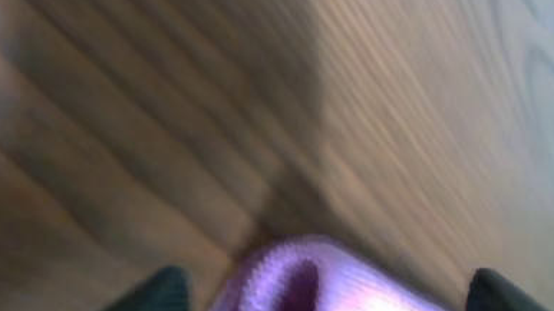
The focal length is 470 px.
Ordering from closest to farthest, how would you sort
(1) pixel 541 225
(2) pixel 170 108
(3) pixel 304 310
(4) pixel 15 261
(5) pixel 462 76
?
1. (4) pixel 15 261
2. (2) pixel 170 108
3. (3) pixel 304 310
4. (5) pixel 462 76
5. (1) pixel 541 225

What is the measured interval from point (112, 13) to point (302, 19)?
7.3 cm

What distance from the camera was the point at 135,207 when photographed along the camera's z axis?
141 mm

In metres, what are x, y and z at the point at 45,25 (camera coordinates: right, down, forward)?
(-0.058, -0.033, 0.120)

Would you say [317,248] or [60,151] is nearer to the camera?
[60,151]

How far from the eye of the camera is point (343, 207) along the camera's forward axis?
204 mm

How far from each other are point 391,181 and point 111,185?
137 mm

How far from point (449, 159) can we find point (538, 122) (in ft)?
0.493

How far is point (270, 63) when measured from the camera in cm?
16.9

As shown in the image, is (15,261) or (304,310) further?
(304,310)

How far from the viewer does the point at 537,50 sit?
1.135ft

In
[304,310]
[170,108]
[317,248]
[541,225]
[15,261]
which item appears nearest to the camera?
[15,261]

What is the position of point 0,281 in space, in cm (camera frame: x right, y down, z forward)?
(-6.6, 3.0, 12.1)

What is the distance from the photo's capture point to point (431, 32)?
0.787 ft

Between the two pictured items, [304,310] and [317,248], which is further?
[317,248]

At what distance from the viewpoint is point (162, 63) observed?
0.142 m

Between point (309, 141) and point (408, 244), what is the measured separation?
9.4 cm

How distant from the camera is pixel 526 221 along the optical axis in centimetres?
35.5

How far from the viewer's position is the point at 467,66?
0.271m

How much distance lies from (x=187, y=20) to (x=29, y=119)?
0.174 ft

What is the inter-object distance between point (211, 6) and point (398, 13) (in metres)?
0.107

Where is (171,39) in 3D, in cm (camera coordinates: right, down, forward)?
(-3.2, -3.5, 14.3)

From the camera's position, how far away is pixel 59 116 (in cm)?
12.5
